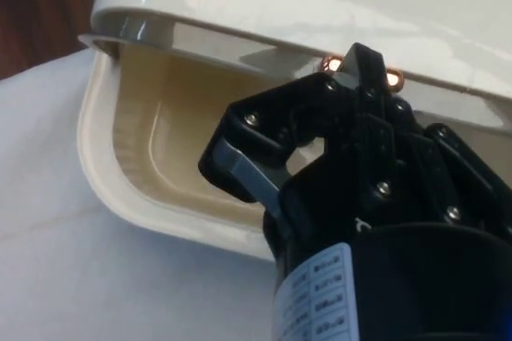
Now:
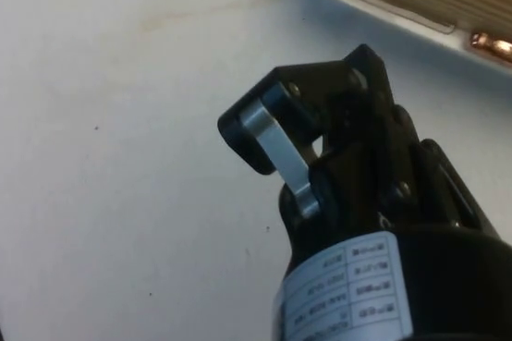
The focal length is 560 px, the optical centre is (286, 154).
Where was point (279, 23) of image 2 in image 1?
[107, 230]
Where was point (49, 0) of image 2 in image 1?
out of view
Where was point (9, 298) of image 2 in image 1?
out of view
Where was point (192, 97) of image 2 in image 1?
[22, 320]
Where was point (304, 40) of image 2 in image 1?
[135, 243]
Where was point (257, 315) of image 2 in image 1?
out of view
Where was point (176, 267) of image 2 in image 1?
out of view
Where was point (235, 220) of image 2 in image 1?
out of view
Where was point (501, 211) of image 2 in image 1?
out of view
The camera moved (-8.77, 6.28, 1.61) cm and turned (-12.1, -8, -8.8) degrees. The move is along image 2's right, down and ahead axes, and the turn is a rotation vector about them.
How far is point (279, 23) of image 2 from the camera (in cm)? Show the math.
In image 1: (107, 230)
Lens distortion: small
Corrected for the turn = (107, 230) rotated by (12.1, 8, 8.8) degrees = (190, 90)
Disparity in x = 190 - 279 = -89 px
Pixels from centre = 190 - 286 = -96 px
Depth = (focal length × move right - pixels from centre × move ahead) / disparity = (560 × (-8.77) - (-96) × 1.61) / (-89) = (-4911.2 - (-154.56)) / (-89) = -4756.64 / (-89) = 53.4 cm
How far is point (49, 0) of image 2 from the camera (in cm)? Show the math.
In image 1: out of view, so can't triangulate
Depth by eye ≈ 56.8 cm
